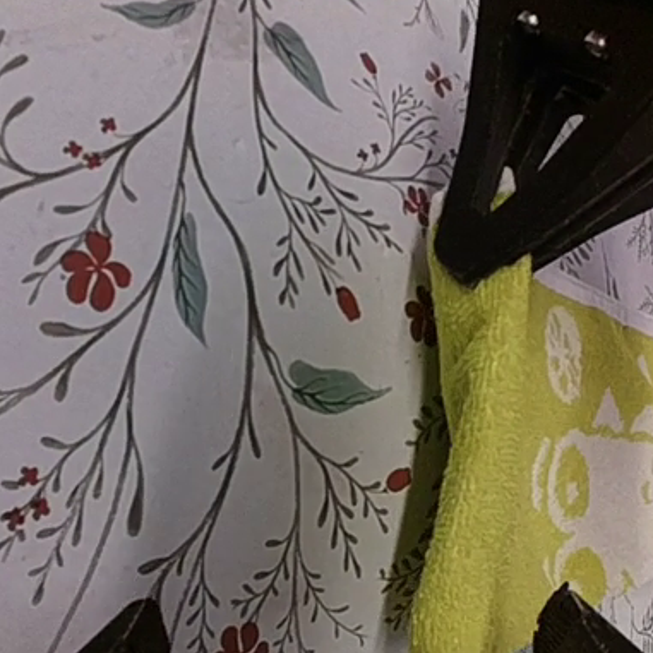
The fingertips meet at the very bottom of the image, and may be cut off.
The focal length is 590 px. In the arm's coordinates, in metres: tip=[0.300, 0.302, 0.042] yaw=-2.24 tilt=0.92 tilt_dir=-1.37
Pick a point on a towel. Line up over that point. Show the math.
Towel: pixel (573, 487)
Going straight down, the gripper lands at: (249, 594)
Gap right in the picture ≈ 0.126 m
Gap up in the picture ≈ 0.016 m
Picture right, in the arm's axes = (cos(yaw), sin(yaw)) = (cos(-2.24), sin(-2.24)) = (-0.620, -0.784)
Picture up, in the arm's axes = (-sin(yaw), cos(yaw)) = (0.784, -0.620)
Move = gap right * picture right + gap up * picture up = 0.126 * (-0.620, -0.784) + 0.016 * (0.784, -0.620) = (-0.066, -0.109) m
New position = tip + move = (0.300, 0.302) + (-0.066, -0.109) = (0.234, 0.193) m
Distance to move = sqrt((-0.066)^2 + (-0.109)^2) = 0.127 m
Already lined up (within 0.02 m)? 0.127 >= 0.02, so no
